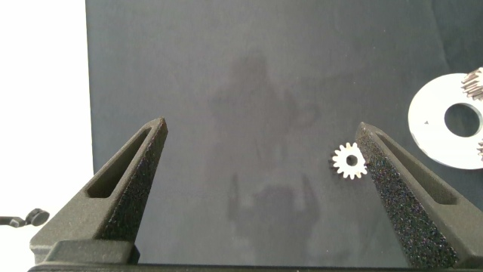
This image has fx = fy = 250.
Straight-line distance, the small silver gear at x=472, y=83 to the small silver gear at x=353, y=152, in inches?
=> I get 8 inches.
